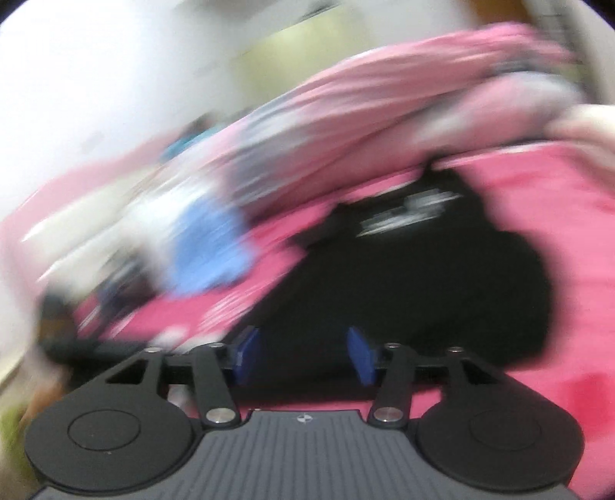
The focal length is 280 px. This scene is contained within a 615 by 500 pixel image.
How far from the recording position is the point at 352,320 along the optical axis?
23.0 centimetres

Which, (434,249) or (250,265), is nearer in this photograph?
(434,249)

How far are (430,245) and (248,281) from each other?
0.282 meters

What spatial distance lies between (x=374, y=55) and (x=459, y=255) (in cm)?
57.5

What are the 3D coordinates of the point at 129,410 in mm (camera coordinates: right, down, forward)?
(-42, 35, 53)

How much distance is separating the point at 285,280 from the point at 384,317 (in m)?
0.201

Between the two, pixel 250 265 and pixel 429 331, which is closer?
pixel 429 331

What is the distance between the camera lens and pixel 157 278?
58.2 centimetres

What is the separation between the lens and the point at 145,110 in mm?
1360

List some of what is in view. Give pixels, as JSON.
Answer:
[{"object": "shirt", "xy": [415, 269]}]

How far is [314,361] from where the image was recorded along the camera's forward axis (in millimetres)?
203

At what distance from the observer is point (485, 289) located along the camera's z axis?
21.3 centimetres

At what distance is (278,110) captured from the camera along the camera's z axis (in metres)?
0.665

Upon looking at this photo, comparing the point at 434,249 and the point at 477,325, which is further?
the point at 434,249

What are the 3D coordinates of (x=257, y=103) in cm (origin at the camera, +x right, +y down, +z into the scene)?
(-42.8, -145.5, 229.8)

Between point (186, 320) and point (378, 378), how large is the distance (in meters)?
0.389

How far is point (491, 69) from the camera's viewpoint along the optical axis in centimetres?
53.6

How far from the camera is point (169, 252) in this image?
0.564 meters
